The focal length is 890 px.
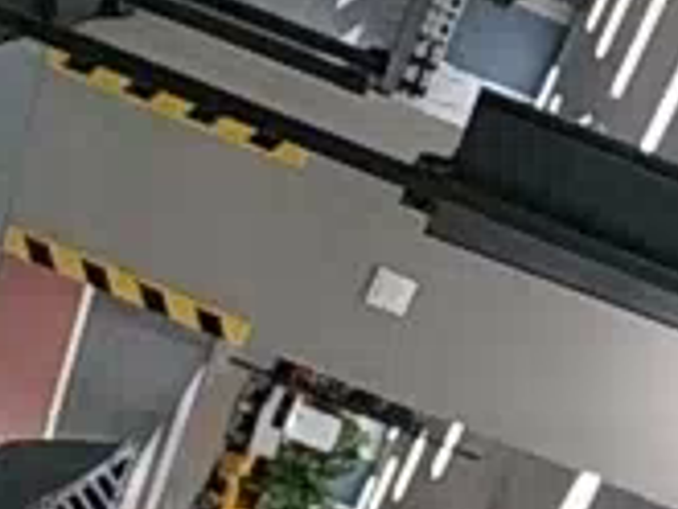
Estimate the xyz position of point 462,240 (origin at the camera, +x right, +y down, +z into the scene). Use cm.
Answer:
(26.6, -3.2, 188.0)

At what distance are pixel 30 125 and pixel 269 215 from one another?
2.374ft

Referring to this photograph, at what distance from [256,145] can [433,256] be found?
23.50 inches

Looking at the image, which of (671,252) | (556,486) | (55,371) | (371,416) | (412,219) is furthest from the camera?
(371,416)

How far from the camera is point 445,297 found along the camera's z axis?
262.6 centimetres

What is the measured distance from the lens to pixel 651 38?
754.9 cm

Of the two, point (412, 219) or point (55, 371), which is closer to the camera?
point (412, 219)

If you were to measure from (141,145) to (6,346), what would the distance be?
130.3 centimetres

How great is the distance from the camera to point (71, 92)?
260.4 centimetres

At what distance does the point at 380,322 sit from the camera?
268.7 centimetres

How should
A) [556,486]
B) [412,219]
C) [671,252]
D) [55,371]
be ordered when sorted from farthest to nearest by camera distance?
[556,486]
[55,371]
[412,219]
[671,252]

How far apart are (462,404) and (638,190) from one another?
3.869 feet

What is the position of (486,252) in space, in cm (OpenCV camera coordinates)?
(32.0, -0.5, 188.8)

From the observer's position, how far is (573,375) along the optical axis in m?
2.640

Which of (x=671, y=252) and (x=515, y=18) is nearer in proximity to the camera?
(x=671, y=252)

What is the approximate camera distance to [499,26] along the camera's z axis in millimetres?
12232

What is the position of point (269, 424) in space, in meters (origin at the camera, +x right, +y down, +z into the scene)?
(-0.683, 1.766, 9.671)

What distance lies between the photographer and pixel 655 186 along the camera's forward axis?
5.683 ft

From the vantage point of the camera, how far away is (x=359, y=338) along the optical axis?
8.909ft

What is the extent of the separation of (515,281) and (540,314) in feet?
0.416

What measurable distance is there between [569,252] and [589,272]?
0.282 ft

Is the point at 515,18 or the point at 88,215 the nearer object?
the point at 88,215

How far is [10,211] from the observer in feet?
9.115
